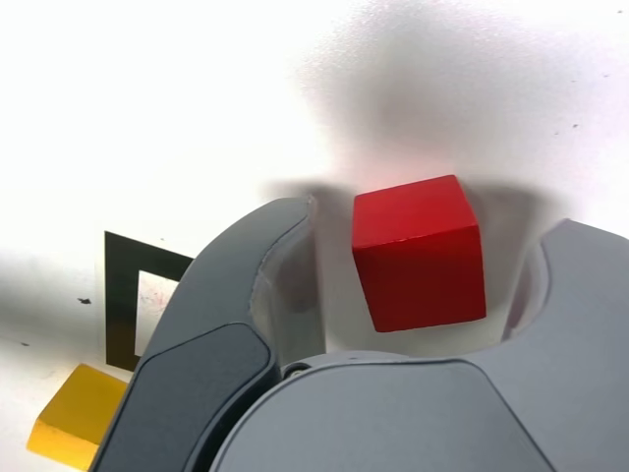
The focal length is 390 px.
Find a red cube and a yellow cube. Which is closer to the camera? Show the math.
Red cube: pixel (418, 251), depth ≈ 12.4 cm
Yellow cube: pixel (73, 418), depth ≈ 22.1 cm
Comparison: 12.4 < 22.1
Closer to the camera: red cube
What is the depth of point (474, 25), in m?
0.123
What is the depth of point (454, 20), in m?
0.123
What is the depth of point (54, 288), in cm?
21.0
